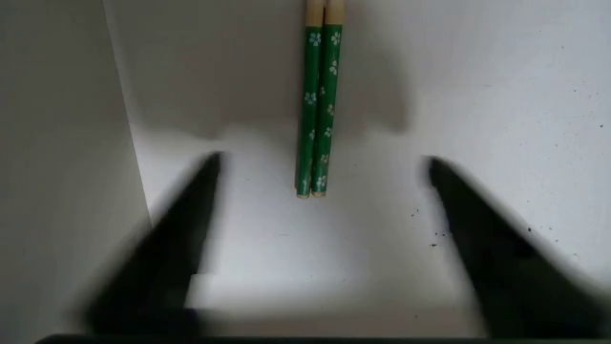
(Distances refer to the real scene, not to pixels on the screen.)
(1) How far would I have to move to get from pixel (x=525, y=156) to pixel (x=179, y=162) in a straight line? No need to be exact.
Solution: 17 centimeters.
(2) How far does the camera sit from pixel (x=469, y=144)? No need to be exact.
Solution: 15 centimeters.
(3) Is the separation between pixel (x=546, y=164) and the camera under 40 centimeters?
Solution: Yes.
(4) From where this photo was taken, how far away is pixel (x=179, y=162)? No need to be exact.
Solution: 15 centimeters.
